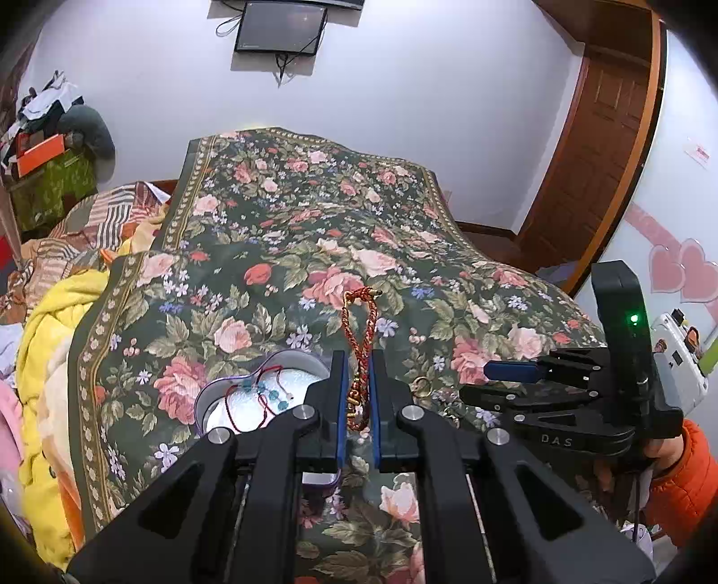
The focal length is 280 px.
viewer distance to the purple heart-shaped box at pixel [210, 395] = 5.9in
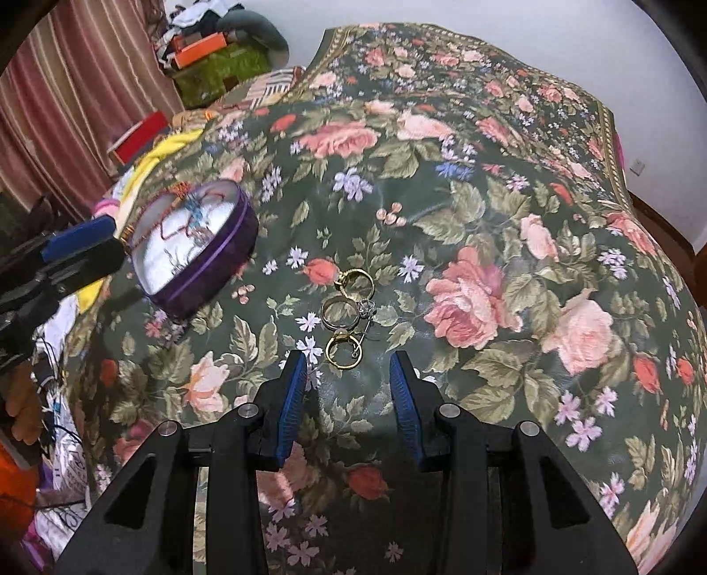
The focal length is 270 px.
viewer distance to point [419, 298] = 6.0in
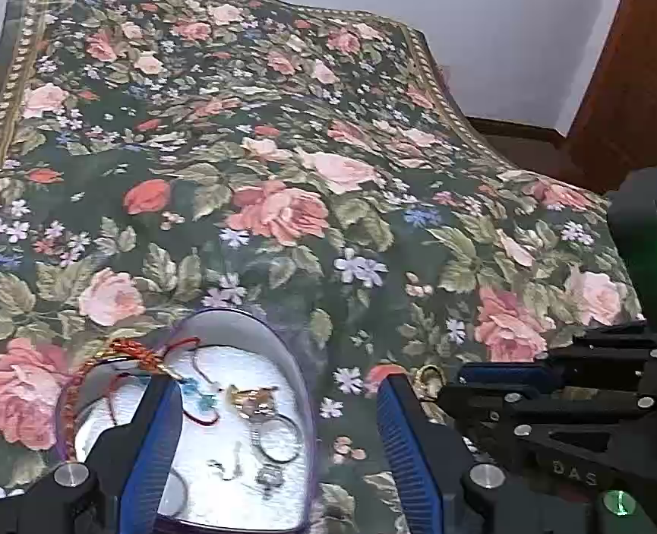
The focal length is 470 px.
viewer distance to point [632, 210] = 4.5in
